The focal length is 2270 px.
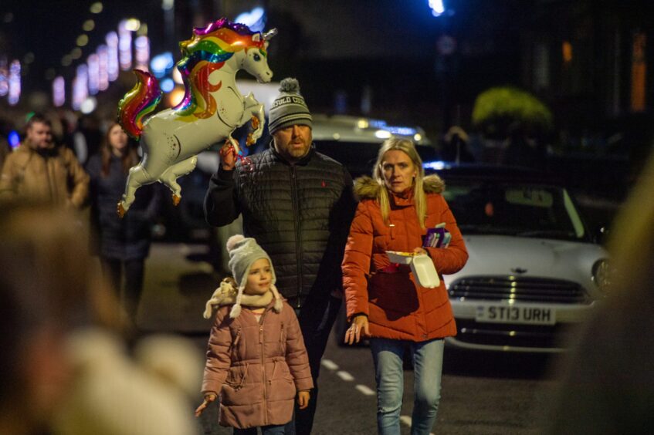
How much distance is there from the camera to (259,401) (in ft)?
33.1

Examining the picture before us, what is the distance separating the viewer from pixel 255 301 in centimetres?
1013

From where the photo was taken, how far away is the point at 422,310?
36.7 ft

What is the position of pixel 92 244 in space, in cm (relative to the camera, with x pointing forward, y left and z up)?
(1922, 199, -23)

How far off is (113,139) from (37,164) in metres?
0.66

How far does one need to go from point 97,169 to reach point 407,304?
333 inches

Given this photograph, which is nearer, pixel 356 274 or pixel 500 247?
pixel 356 274

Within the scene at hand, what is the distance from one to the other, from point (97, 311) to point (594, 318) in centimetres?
98

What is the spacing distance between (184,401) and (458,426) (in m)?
10.2

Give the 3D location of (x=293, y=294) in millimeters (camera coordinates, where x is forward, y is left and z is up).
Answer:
(11255, 165, -381)

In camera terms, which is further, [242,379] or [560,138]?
[560,138]

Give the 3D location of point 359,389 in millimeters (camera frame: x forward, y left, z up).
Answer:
(16645, -238, -1265)

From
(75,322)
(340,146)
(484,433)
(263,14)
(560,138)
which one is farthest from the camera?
(263,14)

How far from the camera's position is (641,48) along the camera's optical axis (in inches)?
2302

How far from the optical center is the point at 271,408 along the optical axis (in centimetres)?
1014

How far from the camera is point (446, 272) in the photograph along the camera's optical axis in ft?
37.3

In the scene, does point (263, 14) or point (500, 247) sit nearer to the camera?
point (500, 247)

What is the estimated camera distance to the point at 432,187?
11559 millimetres

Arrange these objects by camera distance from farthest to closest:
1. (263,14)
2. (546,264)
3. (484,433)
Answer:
(263,14) → (546,264) → (484,433)

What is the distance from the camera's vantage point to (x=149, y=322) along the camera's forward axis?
22.4m

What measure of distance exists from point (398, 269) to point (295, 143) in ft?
2.68

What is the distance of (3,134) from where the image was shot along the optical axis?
28074 mm

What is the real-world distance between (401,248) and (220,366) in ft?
5.47
